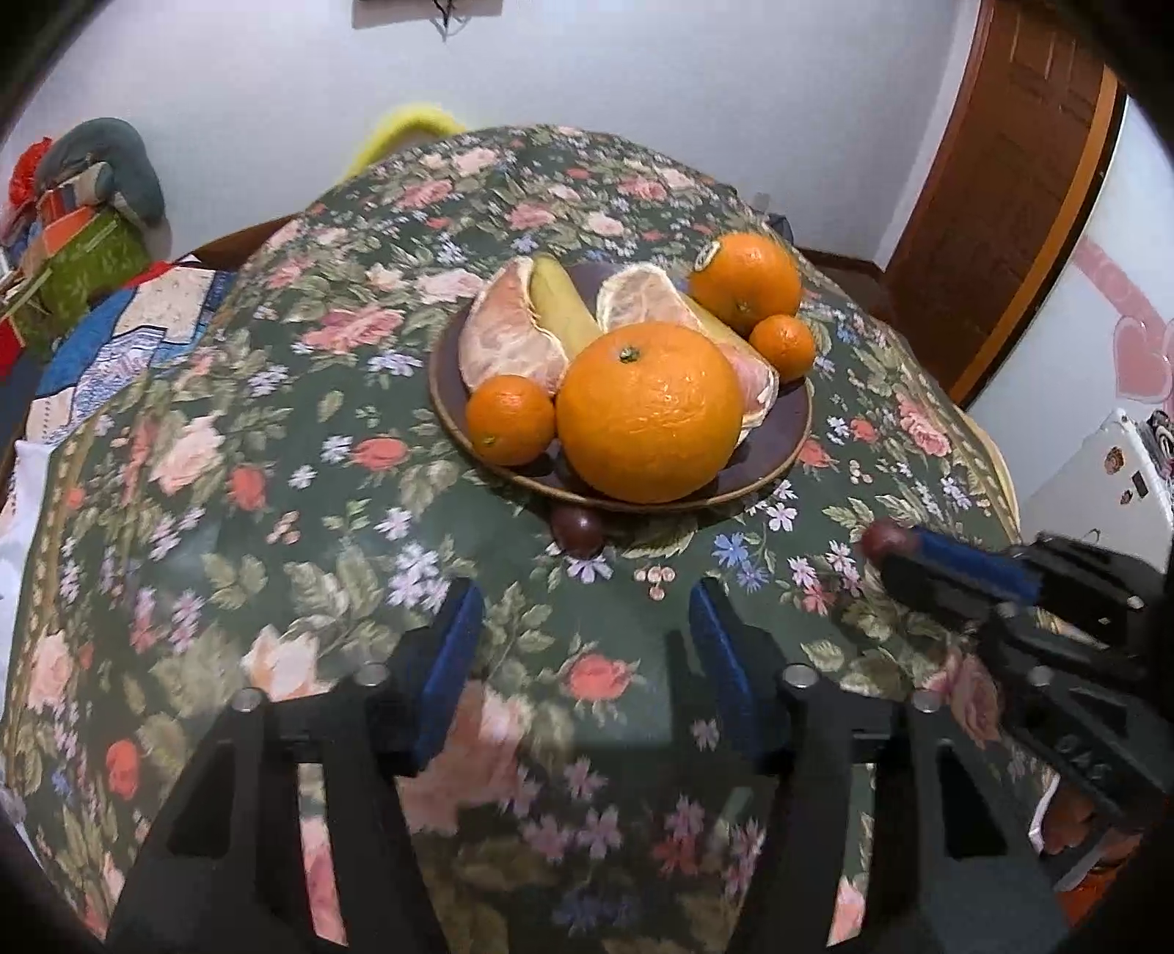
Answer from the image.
[request] The floral cloth seen at x=271, y=505 stays put; if you carried the banana seen at x=560, y=312 there, would you move it right or left across the image?
[a] right
[b] left
[reply] [b]
[request] From the camera's view, compared with the brown round plate seen at x=768, y=452, is the floral cloth seen at x=271, y=505 right or left?
[a] left
[b] right
[reply] [a]
[request] Quick check: is the large orange seen at x=650, y=402 more than 10 centimeters wide?
[a] No
[b] Yes
[reply] [a]
[request] Which way across the photo must the floral cloth seen at x=271, y=505 be dragged so that it reaches the large orange seen at x=650, y=402? Select right or left.
[a] right
[b] left
[reply] [a]
[request] For the banana seen at x=560, y=312 to reach the large orange seen at x=650, y=402, which depth direction relative to the camera is needed: farther or closer?
[a] farther
[b] closer
[reply] [b]
[request] Relative to the floral cloth seen at x=271, y=505, is the banana seen at x=560, y=312 up or down in the image?
[a] down
[b] up
[reply] [b]
